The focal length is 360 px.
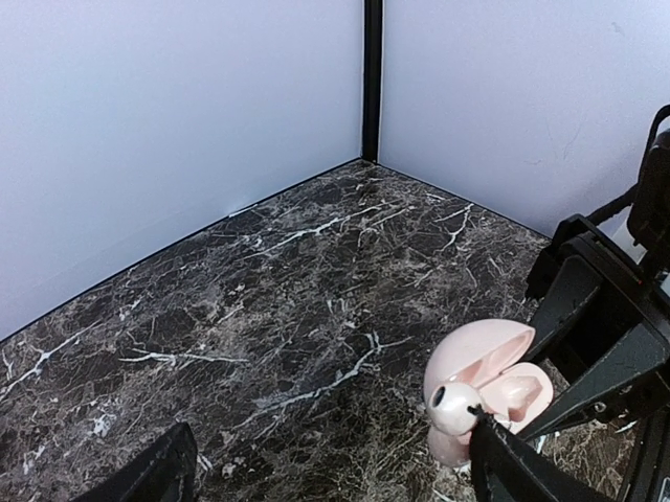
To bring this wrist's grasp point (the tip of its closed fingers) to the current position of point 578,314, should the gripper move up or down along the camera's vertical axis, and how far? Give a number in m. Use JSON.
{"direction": "up", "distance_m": 0.029}

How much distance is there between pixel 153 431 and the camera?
316 mm

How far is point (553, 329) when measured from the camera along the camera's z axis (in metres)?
0.118

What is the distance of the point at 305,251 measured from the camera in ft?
1.812

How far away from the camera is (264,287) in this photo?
49.3 centimetres

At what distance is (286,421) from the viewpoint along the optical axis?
33.3 cm

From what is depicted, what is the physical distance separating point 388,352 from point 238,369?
17.3 cm

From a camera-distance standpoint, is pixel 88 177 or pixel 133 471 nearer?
pixel 133 471

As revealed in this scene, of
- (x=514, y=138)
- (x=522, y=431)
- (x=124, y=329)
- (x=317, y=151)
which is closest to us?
(x=522, y=431)

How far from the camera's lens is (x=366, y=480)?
282 mm

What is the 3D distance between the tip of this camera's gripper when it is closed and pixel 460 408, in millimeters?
38

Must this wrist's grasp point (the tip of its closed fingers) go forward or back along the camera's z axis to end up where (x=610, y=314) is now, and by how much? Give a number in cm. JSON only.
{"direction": "forward", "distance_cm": 2.7}

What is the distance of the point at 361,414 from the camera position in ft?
1.110

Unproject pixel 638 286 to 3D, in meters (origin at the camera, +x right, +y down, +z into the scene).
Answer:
(0.132, 0.014, 0.112)

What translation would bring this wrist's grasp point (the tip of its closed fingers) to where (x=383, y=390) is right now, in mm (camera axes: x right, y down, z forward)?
(59, 93, 268)

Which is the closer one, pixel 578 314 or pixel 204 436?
pixel 578 314

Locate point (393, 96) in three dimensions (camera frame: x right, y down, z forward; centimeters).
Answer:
(15.7, -36.5, 78.1)

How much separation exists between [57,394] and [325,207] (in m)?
0.529

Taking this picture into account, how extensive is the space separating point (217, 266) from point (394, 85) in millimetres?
571

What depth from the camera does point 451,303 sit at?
0.456 m

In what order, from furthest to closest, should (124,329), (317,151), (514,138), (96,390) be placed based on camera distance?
1. (317,151)
2. (514,138)
3. (124,329)
4. (96,390)

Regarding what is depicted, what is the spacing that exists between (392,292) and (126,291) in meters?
0.392

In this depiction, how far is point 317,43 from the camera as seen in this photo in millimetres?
639

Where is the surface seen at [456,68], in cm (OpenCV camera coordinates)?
(26.4, -37.2, 62.9)

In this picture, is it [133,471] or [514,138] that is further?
[514,138]

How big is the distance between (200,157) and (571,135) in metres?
0.662

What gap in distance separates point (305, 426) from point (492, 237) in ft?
1.437
